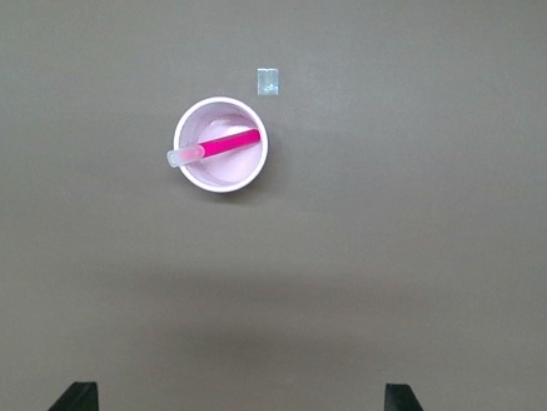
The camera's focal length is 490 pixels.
Prompt: Locate the marker with one point. If something is missing from the image, reply NOT_FOUND.
Response: (x=222, y=144)

Prompt: What depth would a depth sensor at the camera report for pixel (x=92, y=171)? Reply in plain English.
Response: The estimated depth of pixel (x=92, y=171) from the camera is 56.6 centimetres.

Prompt: Estimate the camera's range to pixel (x=328, y=258). Reply in plain English.
Response: In this image, the depth of pixel (x=328, y=258) is roughly 56.6 centimetres.

